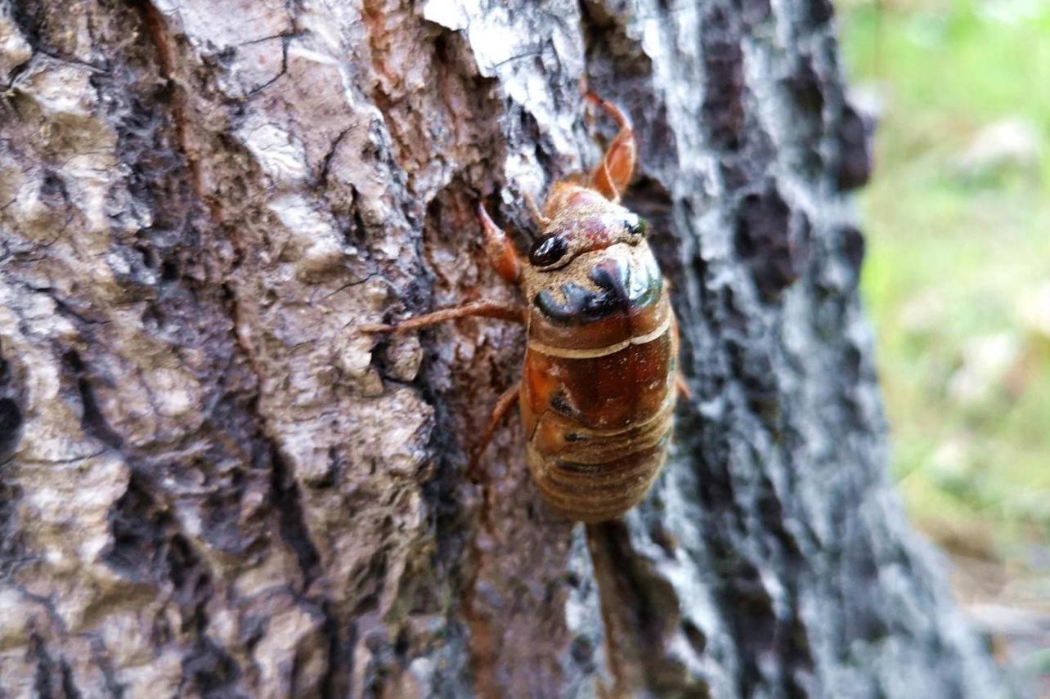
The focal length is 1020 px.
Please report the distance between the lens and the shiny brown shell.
about 95 mm
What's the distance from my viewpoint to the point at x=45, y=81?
about 78 mm
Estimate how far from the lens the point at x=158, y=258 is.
about 83 mm
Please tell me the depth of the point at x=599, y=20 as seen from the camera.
about 95 mm
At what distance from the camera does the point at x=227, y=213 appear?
about 84 mm
